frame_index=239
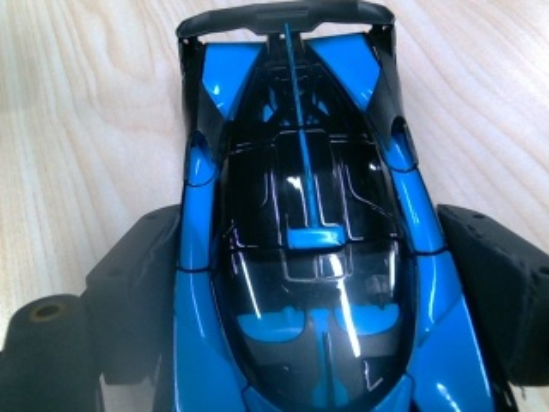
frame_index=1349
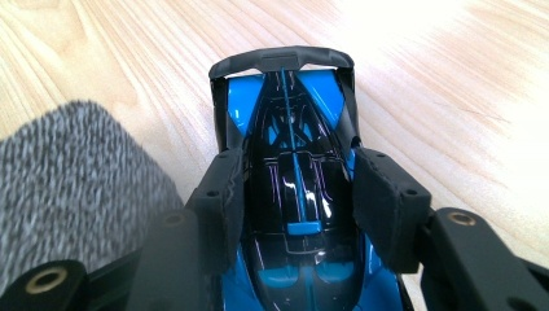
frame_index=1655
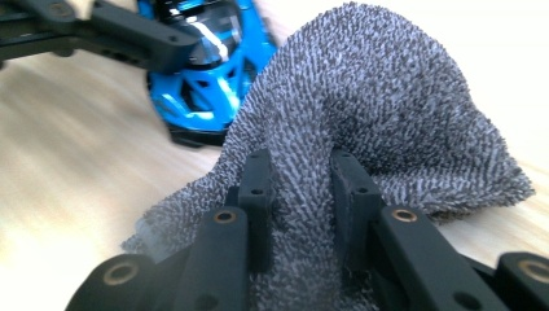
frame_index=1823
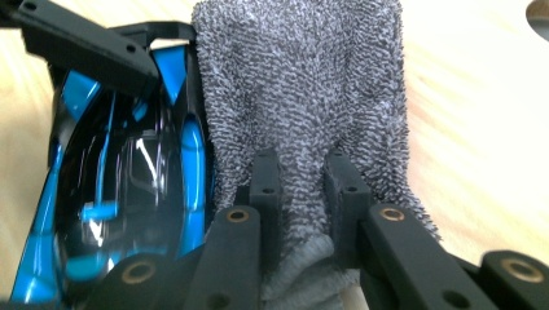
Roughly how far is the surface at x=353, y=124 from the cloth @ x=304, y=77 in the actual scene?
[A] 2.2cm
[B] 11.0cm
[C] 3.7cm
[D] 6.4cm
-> [A]
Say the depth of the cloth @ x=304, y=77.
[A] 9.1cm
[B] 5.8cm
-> [A]
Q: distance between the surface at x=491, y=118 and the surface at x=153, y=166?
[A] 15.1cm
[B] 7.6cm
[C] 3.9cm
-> [A]
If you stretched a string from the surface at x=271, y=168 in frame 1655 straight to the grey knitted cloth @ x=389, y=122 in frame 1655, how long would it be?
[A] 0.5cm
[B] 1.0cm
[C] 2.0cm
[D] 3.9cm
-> [D]
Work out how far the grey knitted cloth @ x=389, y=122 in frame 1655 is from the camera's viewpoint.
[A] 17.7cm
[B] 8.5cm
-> [B]
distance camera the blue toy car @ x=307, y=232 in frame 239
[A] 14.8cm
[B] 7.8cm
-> [B]
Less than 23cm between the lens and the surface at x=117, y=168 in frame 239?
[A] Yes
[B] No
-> [A]
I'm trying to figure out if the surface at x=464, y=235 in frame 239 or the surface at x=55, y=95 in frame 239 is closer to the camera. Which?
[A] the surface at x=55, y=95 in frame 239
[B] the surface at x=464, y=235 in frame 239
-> [B]
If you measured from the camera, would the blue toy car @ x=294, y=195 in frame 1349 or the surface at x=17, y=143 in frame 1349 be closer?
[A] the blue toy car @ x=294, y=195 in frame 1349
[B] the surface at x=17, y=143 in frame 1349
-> [A]
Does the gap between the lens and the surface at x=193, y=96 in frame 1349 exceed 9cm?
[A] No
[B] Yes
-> [B]
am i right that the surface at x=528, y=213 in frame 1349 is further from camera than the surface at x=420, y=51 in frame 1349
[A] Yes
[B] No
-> [B]
